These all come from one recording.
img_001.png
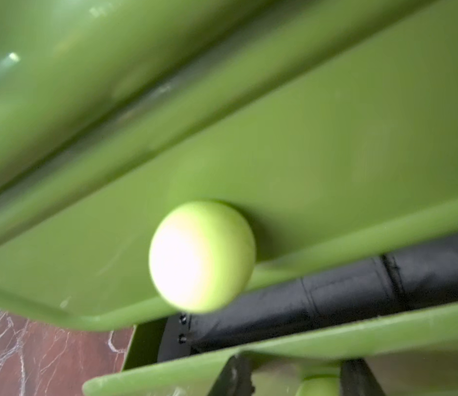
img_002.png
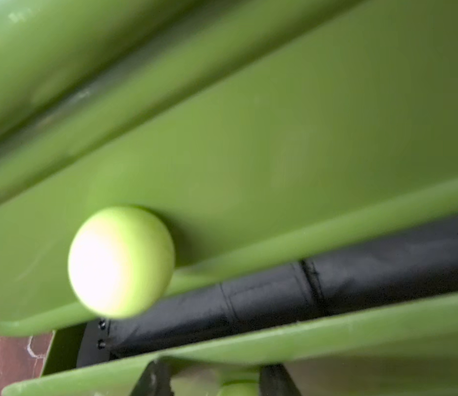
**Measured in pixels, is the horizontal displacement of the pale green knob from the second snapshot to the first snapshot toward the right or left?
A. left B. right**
B. right

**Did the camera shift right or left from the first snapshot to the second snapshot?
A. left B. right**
B. right

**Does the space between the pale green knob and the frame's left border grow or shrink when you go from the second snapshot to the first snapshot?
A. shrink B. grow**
B. grow

